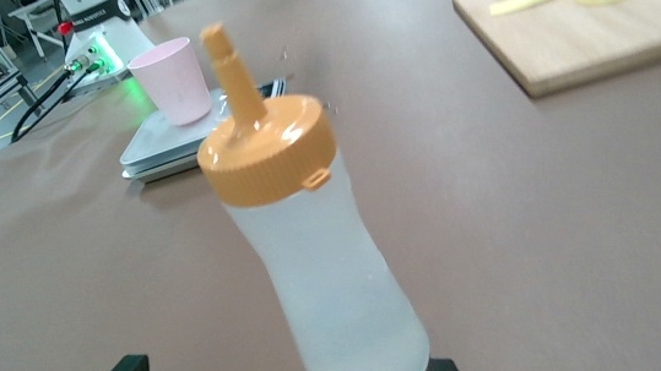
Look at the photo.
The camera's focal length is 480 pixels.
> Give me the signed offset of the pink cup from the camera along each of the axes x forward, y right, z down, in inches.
20.2, -6.7, -5.4
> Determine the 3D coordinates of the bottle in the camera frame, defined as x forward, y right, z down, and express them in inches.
6.3, -0.7, -0.4
